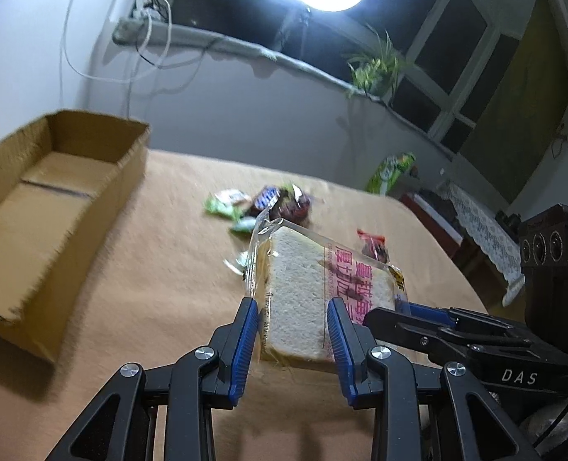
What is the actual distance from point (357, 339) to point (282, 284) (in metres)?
0.056

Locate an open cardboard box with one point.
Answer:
[49, 212]

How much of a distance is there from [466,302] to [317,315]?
1.270ft

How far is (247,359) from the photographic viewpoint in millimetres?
85

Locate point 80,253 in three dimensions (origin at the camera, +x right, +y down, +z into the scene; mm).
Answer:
(-139, 14, 133)

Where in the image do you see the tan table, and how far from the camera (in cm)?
(140,262), 19.1 cm

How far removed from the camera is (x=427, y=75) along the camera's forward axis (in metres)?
1.488

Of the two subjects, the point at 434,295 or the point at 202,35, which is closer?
the point at 434,295

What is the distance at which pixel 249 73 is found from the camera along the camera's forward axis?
0.631 meters

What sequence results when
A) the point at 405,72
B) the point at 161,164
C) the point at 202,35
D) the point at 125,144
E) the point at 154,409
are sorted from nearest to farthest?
1. the point at 154,409
2. the point at 125,144
3. the point at 161,164
4. the point at 202,35
5. the point at 405,72

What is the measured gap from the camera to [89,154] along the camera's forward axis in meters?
0.249

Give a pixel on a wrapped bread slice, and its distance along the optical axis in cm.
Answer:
[298, 291], 13.3 cm

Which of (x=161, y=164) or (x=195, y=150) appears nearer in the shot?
(x=161, y=164)

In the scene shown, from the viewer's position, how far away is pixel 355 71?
26.40 inches

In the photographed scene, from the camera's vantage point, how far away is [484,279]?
4.042 feet

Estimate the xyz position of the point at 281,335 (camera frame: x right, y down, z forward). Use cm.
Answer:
(-0.1, 5.0, 11.4)

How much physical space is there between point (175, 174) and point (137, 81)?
0.489 meters

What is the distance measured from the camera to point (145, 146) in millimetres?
238

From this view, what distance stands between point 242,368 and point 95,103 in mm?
804

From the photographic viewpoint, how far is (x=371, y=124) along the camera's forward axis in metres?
0.864
